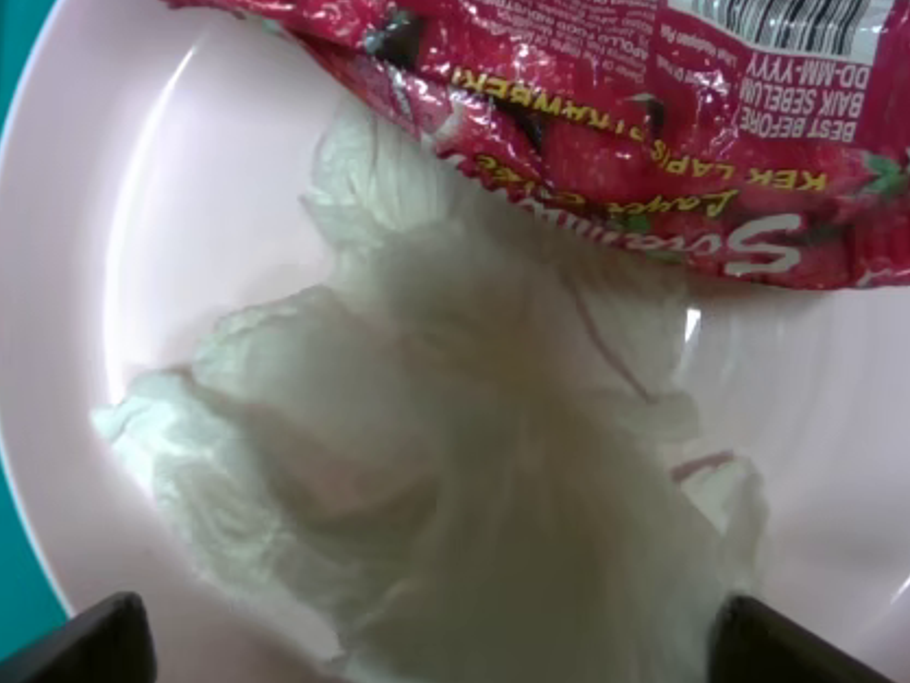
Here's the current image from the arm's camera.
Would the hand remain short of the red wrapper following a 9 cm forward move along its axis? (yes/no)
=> No
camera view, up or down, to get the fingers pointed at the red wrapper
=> Per the wrist feed, pointing the jaws at the red wrapper needs a move up.
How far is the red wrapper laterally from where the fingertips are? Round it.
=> The arm's lateral step to align the jaws with the red wrapper is 4 cm to the right.
